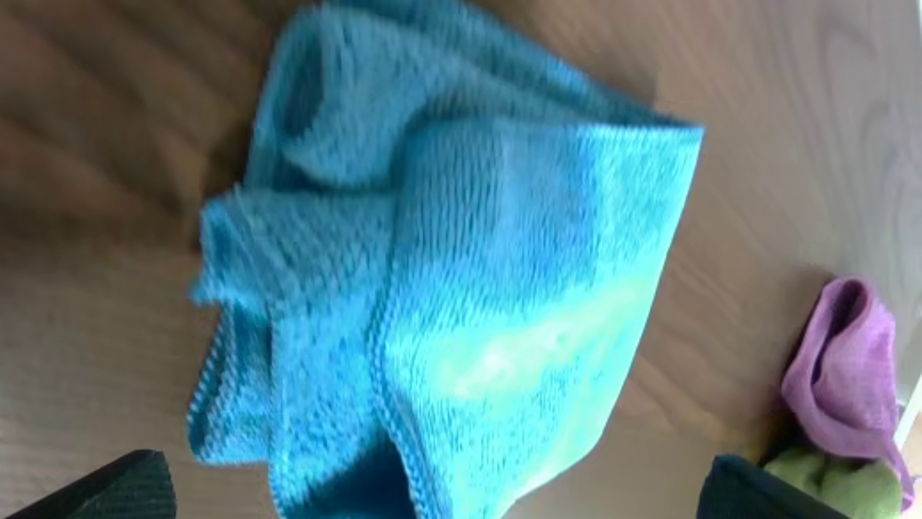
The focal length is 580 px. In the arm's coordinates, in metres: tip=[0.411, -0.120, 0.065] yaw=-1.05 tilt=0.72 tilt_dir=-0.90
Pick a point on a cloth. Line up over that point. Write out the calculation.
Cloth: at (436, 242)
Spot straight below the gripper: (295, 377)
Gap right in the image: about 0.032 m
Gap up in the image: about 0.027 m
Image right, in the arm's axes = (cos(yaw), sin(yaw)) = (cos(-1.05), sin(-1.05)) = (0.498, -0.867)
Image up, in the arm's axes = (-sin(yaw), cos(yaw)) = (0.867, 0.498)
Move = gap right * image right + gap up * image up = 0.032 * (0.498, -0.867) + 0.027 * (0.867, 0.498) = (0.039, -0.014) m
Target = tip + move = (0.411, -0.120) + (0.039, -0.014) = (0.450, -0.134) m
Length of the move = sqrt(0.039^2 + (-0.014)^2) = 0.041 m
Lined up before the move (within 0.02 m)? 0.041 >= 0.02, so no
